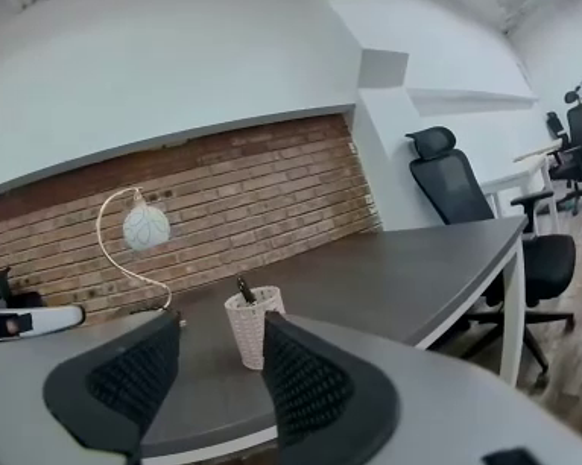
Query: camera to the surface at (257, 167) distance pls
In cm, please. Format: JSON
Result: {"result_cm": 110.0}
Query: camera to the surface at (408, 205) distance pls
In cm, please. Format: JSON
Result: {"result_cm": 119.3}
Query: camera to the surface at (386, 180) distance pls
In cm, please. Format: JSON
Result: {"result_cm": 122.9}
Query: camera to the surface at (204, 149) distance pls
In cm, please. Format: JSON
Result: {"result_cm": 100.1}
